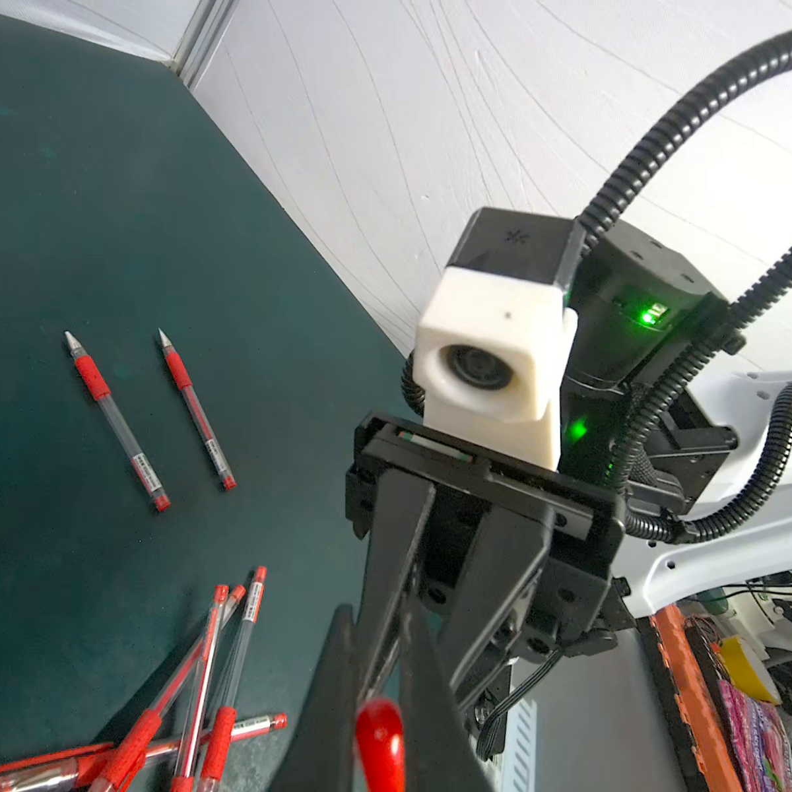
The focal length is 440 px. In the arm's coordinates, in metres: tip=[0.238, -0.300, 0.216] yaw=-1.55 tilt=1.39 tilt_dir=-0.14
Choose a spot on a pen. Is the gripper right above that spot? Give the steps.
Pen: pixel (84, 364)
Going straight down, the gripper lands at: (62, 788)
Offset right in the image ≈ -0.089 m (as if seen from straight overhead; perspective puts the point's pixel right of the landing spot)
Offset up in the image ≈ 0.198 m
Image right, in the arm's axes = (cos(yaw), sin(yaw)) = (cos(-1.55), sin(-1.55)) = (0.021, -1.000)
Image up, in the arm's axes = (-sin(yaw), cos(yaw)) = (1.000, 0.021)
Move = offset right × image right + offset up × image up = -0.089 × (0.021, -1.000) + 0.198 × (1.000, 0.021) = (0.196, 0.093) m
New position = tip + move = (0.238, -0.300) + (0.196, 0.093) = (0.434, -0.207) m
Length of the move = √(0.196² + 0.093²) = 0.217 m
Lined up (within 0.02 m)? 0.217 ≥ 0.02, so no
